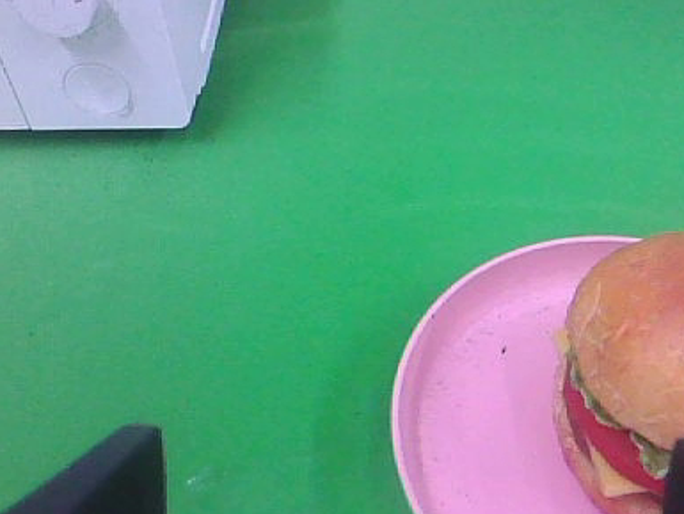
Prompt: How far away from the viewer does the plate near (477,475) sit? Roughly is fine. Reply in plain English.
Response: Estimated at 382 millimeters.

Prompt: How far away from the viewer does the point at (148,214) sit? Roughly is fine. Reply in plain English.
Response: Estimated at 506 millimeters.

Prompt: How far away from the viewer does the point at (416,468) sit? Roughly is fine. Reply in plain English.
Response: Estimated at 380 millimeters.

